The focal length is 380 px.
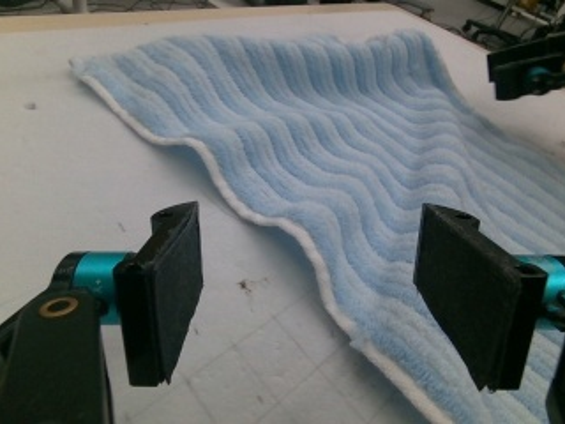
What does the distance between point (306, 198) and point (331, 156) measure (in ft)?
0.163

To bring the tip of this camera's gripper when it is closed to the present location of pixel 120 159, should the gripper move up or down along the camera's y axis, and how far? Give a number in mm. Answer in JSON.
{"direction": "up", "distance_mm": 34}

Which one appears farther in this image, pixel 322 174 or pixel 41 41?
pixel 41 41

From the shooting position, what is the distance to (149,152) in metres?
0.200

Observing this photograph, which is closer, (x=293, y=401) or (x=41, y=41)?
(x=293, y=401)

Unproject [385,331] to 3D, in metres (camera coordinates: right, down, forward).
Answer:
(0.040, 0.046, 0.148)

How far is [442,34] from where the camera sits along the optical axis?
0.518 m

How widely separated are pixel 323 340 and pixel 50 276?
0.342 feet

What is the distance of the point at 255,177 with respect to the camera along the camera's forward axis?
205mm

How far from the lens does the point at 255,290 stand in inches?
6.10

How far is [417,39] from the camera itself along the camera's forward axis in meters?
0.321

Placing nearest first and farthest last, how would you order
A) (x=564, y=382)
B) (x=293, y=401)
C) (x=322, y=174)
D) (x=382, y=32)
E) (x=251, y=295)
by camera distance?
(x=564, y=382) < (x=293, y=401) < (x=251, y=295) < (x=322, y=174) < (x=382, y=32)

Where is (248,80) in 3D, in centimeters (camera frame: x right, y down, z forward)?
(-2.4, -9.0, 26.1)

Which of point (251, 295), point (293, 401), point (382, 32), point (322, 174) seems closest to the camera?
point (293, 401)

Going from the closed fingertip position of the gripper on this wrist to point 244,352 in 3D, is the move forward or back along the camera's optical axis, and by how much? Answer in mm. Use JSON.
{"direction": "forward", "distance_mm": 22}

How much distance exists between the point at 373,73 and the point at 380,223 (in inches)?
6.17

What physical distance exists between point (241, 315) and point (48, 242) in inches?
3.16

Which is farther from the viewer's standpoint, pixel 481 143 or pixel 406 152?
pixel 481 143

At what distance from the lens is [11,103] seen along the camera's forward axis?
7.91 inches

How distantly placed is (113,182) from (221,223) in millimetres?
55

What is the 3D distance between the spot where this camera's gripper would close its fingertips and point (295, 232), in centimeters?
6.0

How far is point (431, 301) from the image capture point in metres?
0.096

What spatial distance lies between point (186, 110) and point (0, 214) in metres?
0.118

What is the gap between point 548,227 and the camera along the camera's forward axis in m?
0.240

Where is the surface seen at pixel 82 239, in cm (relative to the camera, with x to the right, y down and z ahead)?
(-8.1, 1.1, 15.2)

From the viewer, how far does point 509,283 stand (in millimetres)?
69

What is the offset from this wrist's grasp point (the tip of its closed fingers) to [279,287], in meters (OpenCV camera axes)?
(-0.008, 0.024, 0.045)
